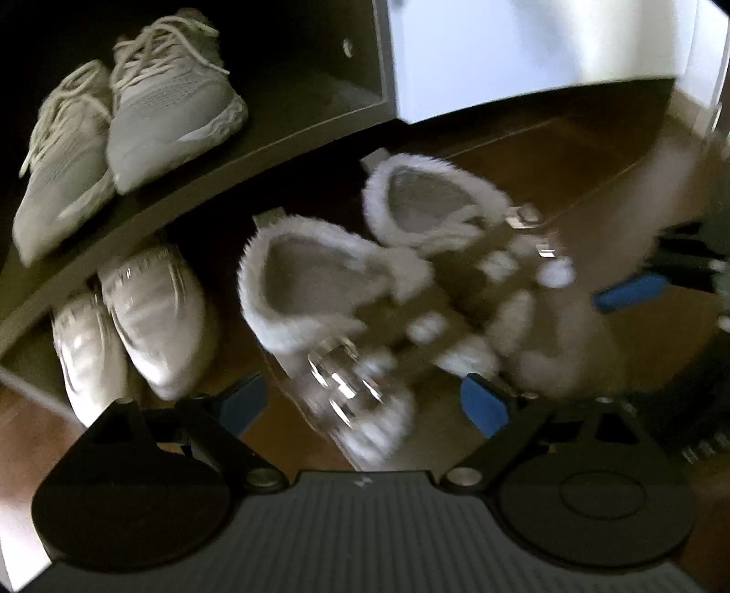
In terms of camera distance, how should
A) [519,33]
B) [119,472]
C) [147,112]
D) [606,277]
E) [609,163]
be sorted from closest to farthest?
[119,472], [147,112], [519,33], [606,277], [609,163]

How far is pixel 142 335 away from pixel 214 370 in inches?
2.76

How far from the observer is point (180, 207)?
185mm

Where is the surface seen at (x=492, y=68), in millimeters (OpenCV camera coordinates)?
(100, -184, 213)

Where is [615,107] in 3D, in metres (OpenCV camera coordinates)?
(0.439, -0.338, 0.408)

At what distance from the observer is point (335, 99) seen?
0.705 feet

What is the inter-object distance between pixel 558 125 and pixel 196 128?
0.45 metres

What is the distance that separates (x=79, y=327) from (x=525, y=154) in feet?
1.65

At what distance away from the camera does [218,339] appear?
25.6cm

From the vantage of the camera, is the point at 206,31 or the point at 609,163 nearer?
the point at 206,31

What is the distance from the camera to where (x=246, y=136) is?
0.662 feet

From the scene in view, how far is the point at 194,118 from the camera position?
0.16 metres

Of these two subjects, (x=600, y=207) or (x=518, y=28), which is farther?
(x=600, y=207)

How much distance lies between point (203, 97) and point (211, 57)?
0.215 ft

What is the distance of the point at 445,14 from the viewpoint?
164 mm

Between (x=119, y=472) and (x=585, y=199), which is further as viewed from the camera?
(x=585, y=199)

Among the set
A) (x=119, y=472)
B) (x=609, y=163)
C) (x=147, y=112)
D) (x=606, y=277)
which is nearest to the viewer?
(x=119, y=472)

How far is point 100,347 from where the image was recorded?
0.23 meters

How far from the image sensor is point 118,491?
0.04 metres

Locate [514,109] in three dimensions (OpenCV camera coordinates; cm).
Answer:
(20.7, -26.5, 39.1)

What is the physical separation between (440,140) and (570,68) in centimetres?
17.9

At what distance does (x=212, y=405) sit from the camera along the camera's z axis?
0.308ft

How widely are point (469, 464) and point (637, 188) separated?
44.1cm
